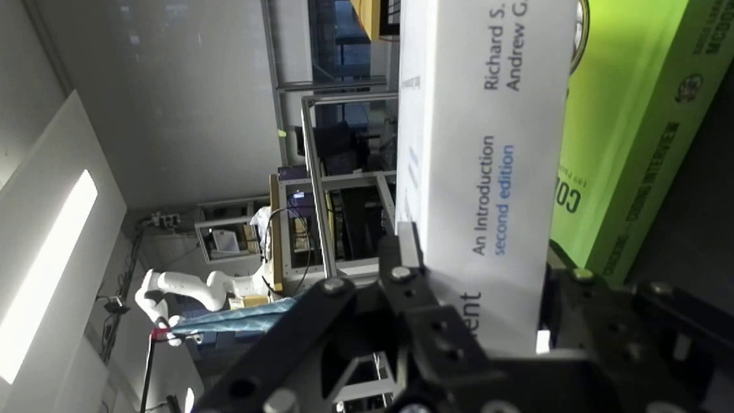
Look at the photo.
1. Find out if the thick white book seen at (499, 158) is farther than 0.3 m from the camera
no
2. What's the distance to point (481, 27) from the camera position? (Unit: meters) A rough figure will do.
0.1 m
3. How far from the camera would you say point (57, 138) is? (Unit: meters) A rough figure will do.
2.8 m
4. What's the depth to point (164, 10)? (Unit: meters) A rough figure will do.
3.7 m
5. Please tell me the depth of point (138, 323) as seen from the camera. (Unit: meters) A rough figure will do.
4.1 m
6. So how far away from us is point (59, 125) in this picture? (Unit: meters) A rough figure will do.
2.9 m
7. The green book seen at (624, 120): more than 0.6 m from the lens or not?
no
